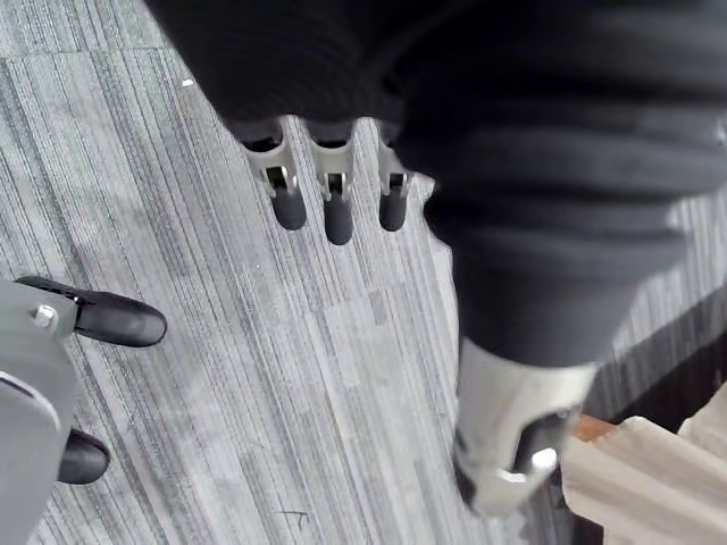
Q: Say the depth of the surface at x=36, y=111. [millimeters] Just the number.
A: 423
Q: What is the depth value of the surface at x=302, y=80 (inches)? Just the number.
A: 3.0
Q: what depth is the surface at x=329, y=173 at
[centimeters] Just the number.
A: 15.0
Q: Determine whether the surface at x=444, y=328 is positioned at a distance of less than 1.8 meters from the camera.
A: Yep.
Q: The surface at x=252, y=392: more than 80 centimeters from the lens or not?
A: Nope.
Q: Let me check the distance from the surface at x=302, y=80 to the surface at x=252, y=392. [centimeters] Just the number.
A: 57.2
